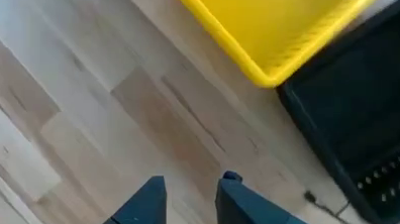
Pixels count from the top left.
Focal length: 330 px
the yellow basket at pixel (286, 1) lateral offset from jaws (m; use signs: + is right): 0.10
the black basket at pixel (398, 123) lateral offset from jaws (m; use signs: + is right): 0.21
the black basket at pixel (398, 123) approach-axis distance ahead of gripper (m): 0.19
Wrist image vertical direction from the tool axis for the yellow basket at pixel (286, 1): up
